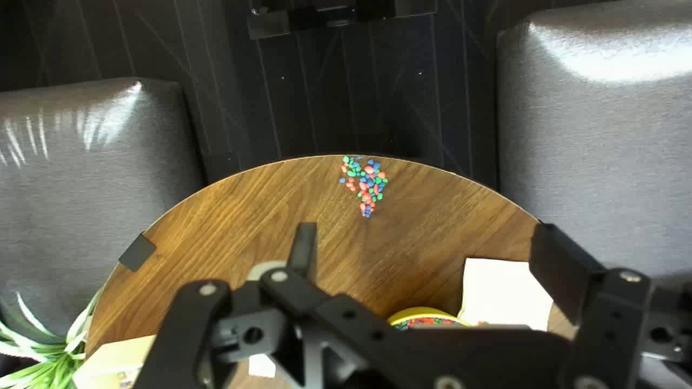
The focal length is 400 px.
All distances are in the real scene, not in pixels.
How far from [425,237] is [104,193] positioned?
1074mm

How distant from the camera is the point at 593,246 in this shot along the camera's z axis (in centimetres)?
100.6

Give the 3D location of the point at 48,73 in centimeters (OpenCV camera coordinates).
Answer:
(-109.3, -44.9, 145.3)

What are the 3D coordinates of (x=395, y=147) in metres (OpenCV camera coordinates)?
(0.175, -0.180, 1.454)

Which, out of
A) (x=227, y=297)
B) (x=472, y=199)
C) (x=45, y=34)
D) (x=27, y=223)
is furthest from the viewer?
(x=45, y=34)

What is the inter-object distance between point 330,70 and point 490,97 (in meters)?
0.569

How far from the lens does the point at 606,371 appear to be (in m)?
0.072

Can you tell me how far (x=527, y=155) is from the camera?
3.374 feet

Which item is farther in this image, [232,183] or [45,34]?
[45,34]

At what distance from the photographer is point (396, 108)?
141.8cm

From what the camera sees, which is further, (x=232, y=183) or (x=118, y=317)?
(x=118, y=317)

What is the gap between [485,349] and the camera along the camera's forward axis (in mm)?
89

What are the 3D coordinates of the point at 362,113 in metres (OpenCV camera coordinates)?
(0.053, -0.300, 1.429)

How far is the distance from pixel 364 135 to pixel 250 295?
136.2cm

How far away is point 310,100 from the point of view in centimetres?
142.9

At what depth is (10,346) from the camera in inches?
43.91

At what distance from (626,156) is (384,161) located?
31.10 inches

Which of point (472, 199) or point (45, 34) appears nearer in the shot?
point (472, 199)

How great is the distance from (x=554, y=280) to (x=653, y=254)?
1113 mm

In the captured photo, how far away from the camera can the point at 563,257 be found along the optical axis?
0.444 feet

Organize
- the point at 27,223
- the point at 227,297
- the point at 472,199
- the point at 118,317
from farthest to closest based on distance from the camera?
the point at 27,223, the point at 118,317, the point at 472,199, the point at 227,297

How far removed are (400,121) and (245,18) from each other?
0.647m

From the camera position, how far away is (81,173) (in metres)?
1.173
